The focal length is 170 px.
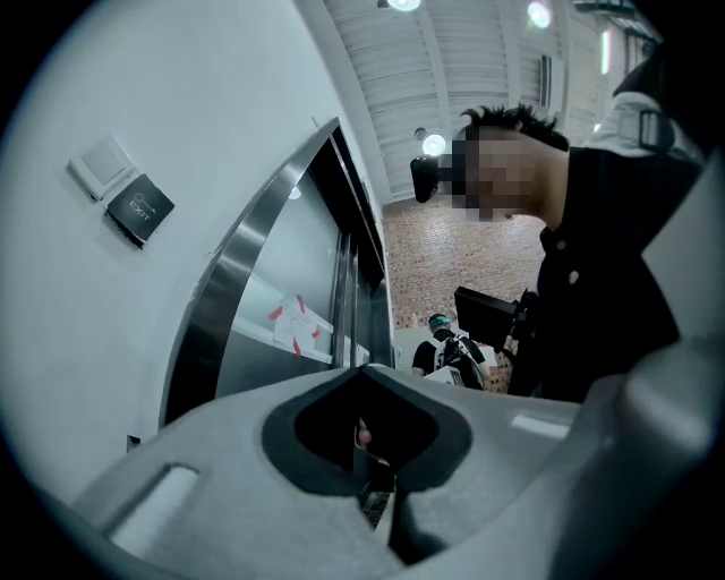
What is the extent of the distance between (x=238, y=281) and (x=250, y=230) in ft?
0.402

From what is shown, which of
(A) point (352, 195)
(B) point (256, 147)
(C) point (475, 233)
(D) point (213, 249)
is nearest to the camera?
(D) point (213, 249)

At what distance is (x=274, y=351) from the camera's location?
1.992 ft

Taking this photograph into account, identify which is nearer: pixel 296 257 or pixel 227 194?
pixel 227 194

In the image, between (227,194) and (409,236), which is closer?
(227,194)

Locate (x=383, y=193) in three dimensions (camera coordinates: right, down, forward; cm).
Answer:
(60.2, -278.6, 463.4)

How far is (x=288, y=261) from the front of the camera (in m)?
0.804

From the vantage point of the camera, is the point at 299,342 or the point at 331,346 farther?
the point at 331,346

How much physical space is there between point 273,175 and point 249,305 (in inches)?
17.53

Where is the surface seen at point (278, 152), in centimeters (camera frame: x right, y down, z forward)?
(-31.5, -50.4, 49.8)

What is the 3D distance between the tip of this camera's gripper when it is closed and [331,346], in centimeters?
102.8

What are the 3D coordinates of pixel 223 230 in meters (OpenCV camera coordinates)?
(-0.298, -0.122, 0.296)

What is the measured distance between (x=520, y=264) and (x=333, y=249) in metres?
3.410

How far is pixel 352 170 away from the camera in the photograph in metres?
1.736

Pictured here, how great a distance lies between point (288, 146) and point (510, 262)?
3727 millimetres

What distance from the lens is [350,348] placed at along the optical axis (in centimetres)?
125.6

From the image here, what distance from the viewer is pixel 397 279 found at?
10.394 feet

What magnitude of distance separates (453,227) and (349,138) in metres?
2.958

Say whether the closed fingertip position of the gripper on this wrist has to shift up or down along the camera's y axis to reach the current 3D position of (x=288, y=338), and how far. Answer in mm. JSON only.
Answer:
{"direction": "down", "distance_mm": 170}

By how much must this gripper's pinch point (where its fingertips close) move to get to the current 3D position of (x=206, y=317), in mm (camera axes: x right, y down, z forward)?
(-254, -6, 103)

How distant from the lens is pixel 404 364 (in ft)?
6.483

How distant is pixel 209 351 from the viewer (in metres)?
0.203

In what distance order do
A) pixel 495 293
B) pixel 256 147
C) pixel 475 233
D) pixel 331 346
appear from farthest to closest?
1. pixel 475 233
2. pixel 495 293
3. pixel 331 346
4. pixel 256 147

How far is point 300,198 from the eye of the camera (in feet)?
3.299

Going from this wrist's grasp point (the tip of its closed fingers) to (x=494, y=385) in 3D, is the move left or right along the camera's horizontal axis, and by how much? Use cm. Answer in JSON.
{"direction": "right", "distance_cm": 170.0}

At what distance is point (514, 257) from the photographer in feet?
8.681

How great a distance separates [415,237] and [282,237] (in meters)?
3.388
